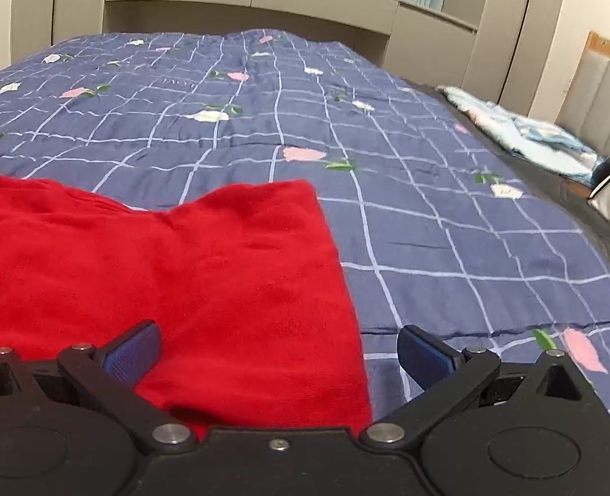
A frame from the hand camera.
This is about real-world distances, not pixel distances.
**Straight-line distance, pixel (392, 22) to pixel (387, 69)?**
~0.242 m

**From the camera's point of view, which is nearer: pixel (408, 223) or pixel (45, 308)?**
pixel (45, 308)

**Estimate depth: pixel (300, 26).**
~1.539 m

**Give me the range from the camera to pixel (136, 73).**
~0.515 m

**Is the camera more than 3 m away from pixel (392, 22)? (Y/N)**
N

